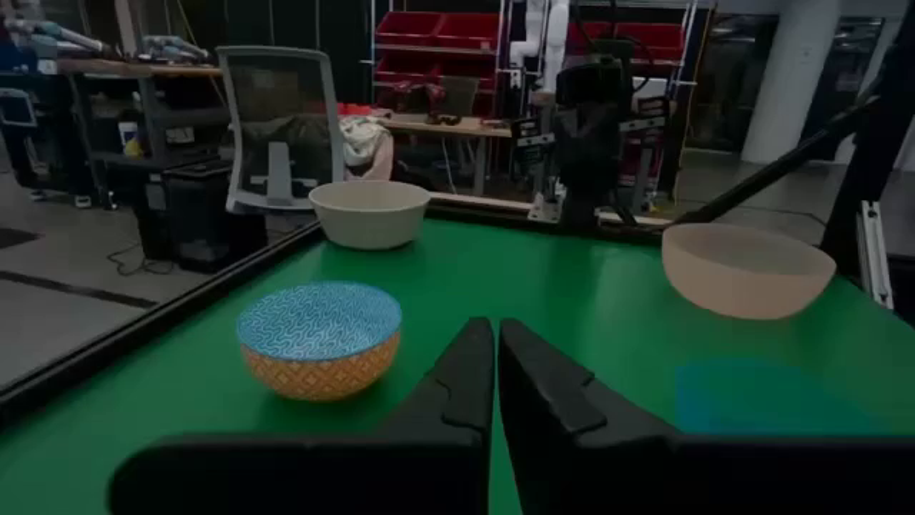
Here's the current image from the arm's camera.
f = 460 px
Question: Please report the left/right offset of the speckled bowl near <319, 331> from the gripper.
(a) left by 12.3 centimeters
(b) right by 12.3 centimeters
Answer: a

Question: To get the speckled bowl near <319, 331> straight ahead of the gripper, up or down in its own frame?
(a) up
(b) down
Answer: b

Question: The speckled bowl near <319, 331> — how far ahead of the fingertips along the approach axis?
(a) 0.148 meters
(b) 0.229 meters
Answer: b

